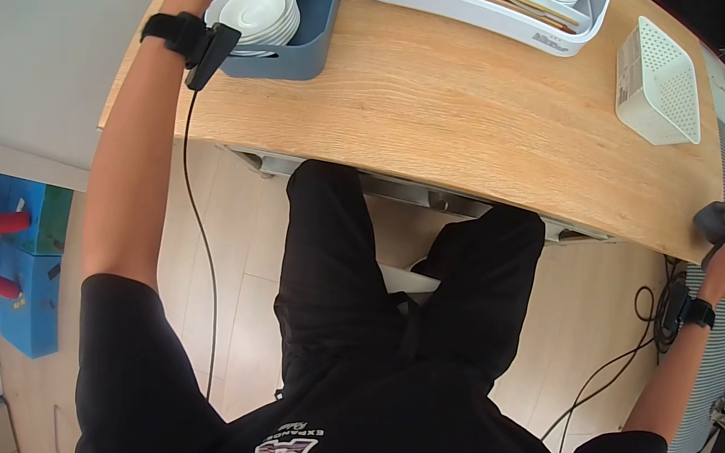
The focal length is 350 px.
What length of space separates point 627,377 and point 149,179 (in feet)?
5.69

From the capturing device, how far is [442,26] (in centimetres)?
44.4

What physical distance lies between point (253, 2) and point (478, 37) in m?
0.32

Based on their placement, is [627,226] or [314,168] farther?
[314,168]

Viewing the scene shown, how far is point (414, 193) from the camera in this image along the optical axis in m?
1.05

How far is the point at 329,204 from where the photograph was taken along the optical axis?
2.197ft

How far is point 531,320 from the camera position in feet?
3.56

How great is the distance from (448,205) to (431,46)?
0.65 m

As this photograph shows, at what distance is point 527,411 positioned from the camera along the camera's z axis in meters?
1.03

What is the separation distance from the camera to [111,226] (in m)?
0.21

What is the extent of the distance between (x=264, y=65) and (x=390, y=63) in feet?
0.56

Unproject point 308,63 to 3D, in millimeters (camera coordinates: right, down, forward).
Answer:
(-71, -220, 426)

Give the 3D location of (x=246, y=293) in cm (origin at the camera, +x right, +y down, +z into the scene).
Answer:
(-39.6, 22.7, 112.1)

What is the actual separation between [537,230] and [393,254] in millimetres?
598

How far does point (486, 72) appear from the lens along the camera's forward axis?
1.428 feet

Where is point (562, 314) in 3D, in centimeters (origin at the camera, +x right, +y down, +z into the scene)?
(73.6, 31.6, 108.8)

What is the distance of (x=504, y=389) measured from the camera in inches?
41.34

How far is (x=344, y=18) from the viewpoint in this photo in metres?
0.44

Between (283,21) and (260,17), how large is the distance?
31 millimetres
